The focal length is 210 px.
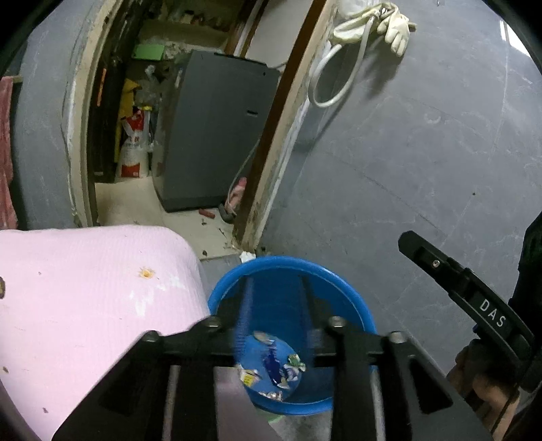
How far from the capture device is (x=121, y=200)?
988 millimetres

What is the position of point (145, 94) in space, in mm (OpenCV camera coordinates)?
(-884, -934, 1016)

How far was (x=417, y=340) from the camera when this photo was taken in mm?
463

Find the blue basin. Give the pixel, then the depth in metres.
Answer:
(339, 282), 0.362 metres

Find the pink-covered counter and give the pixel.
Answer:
(85, 299)

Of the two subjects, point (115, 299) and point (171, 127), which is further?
point (171, 127)

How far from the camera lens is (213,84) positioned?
2.456 ft

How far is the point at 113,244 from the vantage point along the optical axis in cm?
17.2

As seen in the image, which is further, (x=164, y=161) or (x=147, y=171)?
(x=147, y=171)

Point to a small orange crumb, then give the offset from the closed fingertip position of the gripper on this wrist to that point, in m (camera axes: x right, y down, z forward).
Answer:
[146, 272], offset (-0.113, 0.005, 0.028)

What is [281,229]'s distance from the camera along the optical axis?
978 mm

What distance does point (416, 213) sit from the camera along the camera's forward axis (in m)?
0.484

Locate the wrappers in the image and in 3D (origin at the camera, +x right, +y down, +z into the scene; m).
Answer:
(271, 368), at (-0.002, 0.335, 0.418)

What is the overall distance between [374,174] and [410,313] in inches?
17.79

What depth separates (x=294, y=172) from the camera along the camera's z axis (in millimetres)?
831

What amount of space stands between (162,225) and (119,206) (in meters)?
0.326

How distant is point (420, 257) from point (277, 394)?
444mm

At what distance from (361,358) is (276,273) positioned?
31.7cm

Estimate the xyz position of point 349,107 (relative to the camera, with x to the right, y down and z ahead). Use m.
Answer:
(0.276, -0.430, 0.614)

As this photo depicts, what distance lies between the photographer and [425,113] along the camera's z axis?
40.5cm

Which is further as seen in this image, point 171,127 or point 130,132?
point 130,132
